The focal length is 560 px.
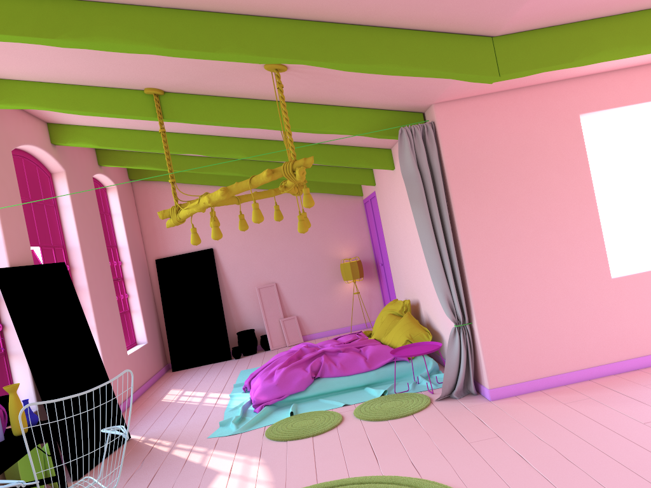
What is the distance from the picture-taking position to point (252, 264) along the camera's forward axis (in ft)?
37.2

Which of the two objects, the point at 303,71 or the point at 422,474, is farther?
the point at 303,71

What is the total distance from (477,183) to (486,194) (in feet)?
0.46

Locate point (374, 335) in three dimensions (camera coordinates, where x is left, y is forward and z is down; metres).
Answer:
(-0.67, 7.80, 1.18)

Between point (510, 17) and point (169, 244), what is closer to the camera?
point (510, 17)

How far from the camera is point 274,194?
590 centimetres

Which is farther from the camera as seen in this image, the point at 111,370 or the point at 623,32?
the point at 111,370

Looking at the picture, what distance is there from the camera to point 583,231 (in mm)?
5525

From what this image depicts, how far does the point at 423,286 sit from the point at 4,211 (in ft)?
16.4

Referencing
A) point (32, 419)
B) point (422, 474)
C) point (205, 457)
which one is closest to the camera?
point (422, 474)

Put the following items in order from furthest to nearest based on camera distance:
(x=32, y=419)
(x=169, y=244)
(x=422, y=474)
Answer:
(x=169, y=244) → (x=32, y=419) → (x=422, y=474)

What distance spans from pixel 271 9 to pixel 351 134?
91.7 inches

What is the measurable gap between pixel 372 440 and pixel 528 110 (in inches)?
137

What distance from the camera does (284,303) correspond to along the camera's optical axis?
37.3 feet

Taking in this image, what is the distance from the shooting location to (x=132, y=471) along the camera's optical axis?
5.47 m

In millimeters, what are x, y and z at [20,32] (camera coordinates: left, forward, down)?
(1944, 3587, -1386)

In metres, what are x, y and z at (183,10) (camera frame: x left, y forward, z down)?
(0.92, 3.65, -1.55)

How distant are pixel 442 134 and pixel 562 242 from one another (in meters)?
1.59

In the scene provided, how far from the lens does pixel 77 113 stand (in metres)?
5.65

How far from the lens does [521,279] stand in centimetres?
549

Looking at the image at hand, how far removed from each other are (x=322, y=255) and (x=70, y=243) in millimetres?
4996

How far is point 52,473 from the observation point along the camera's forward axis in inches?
207

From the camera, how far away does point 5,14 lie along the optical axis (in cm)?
359
